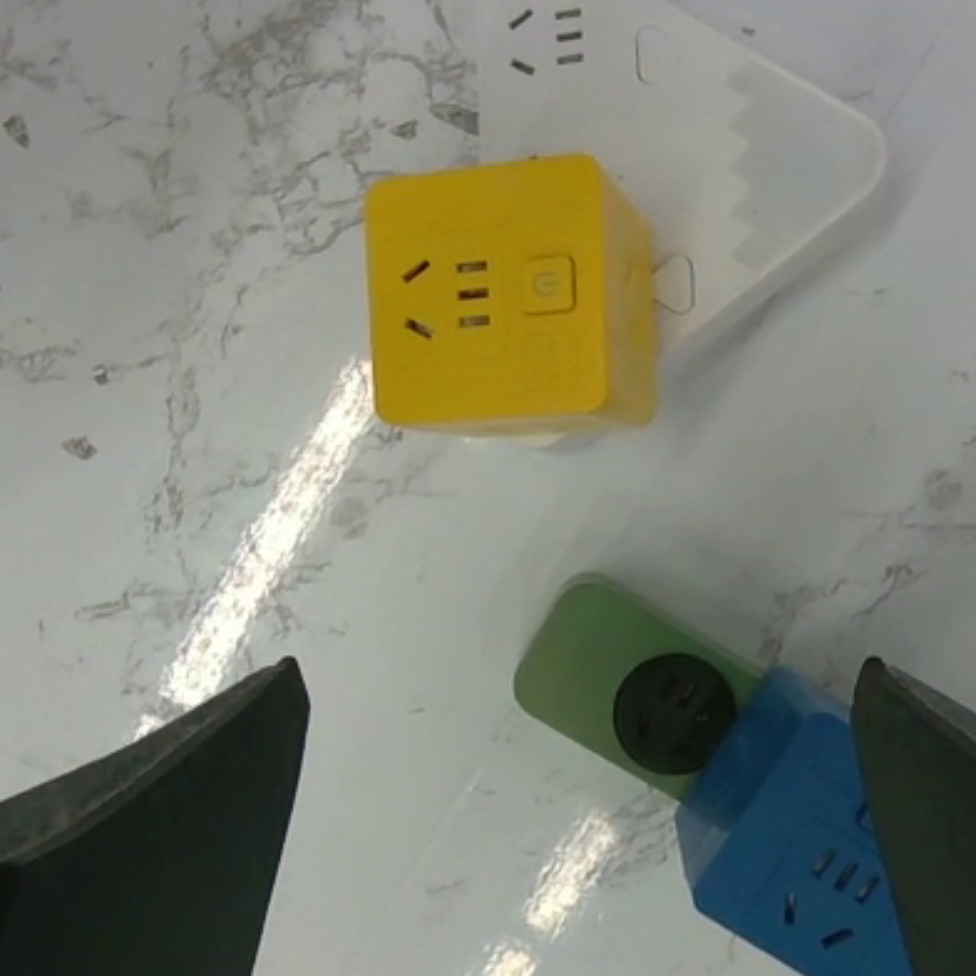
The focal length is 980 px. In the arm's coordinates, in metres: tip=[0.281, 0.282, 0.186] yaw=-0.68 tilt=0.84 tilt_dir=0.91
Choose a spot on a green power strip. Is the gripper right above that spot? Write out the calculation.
Green power strip: at (574, 661)
Going straight down, the gripper lands at: (589, 613)
Offset right in the image ≈ -0.004 m
Offset up in the image ≈ -0.015 m
Image right, in the arm's axes = (cos(yaw), sin(yaw)) = (cos(-0.68), sin(-0.68)) = (0.778, -0.629)
Image up, in the arm's axes = (-sin(yaw), cos(yaw)) = (0.629, 0.778)
Move = offset right × image right + offset up × image up = -0.004 × (0.778, -0.629) + (-0.015) × (0.629, 0.778) = (-0.013, -0.009) m
New position = tip + move = (0.281, 0.282) + (-0.013, -0.009) = (0.268, 0.273) m
Distance to move = √((-0.013)² + (-0.009)²) = 0.016 m
Lined up (within 0.02 m)? 0.016 < 0.02, so yes
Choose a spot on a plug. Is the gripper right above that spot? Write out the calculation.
Plug: at (805, 853)
Going straight down, the gripper lands at: (589, 613)
Offset right in the image ≈ 0.053 m
Offset up in the image ≈ -0.053 m
Image right, in the arm's axes = (cos(yaw), sin(yaw)) = (cos(-0.68), sin(-0.68)) = (0.778, -0.629)
Image up, in the arm's axes = (-sin(yaw), cos(yaw)) = (0.629, 0.778)
Move = offset right × image right + offset up × image up = 0.053 × (0.778, -0.629) + (-0.053) × (0.629, 0.778) = (0.008, -0.075) m
New position = tip + move = (0.281, 0.282) + (0.008, -0.075) = (0.289, 0.207) m
Distance to move = √(0.008² + (-0.075)²) = 0.075 m
Lined up (within 0.02 m)? 0.075 ≥ 0.02, so no
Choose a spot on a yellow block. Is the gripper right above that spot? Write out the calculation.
Yellow block: at (512, 294)
Going straight down, the gripper lands at: (589, 613)
Offset right in the image ≈ -0.017 m
Offset up in the image ≈ 0.079 m
Image right, in the arm's axes = (cos(yaw), sin(yaw)) = (cos(-0.68), sin(-0.68)) = (0.778, -0.629)
Image up, in the arm's axes = (-sin(yaw), cos(yaw)) = (0.629, 0.778)
Move = offset right × image right + offset up × image up = -0.017 × (0.778, -0.629) + 0.079 × (0.629, 0.778) = (0.036, 0.072) m
New position = tip + move = (0.281, 0.282) + (0.036, 0.072) = (0.317, 0.354) m
Distance to move = √(0.036² + 0.072²) = 0.080 m
Lined up (within 0.02 m)? 0.080 ≥ 0.02, so no
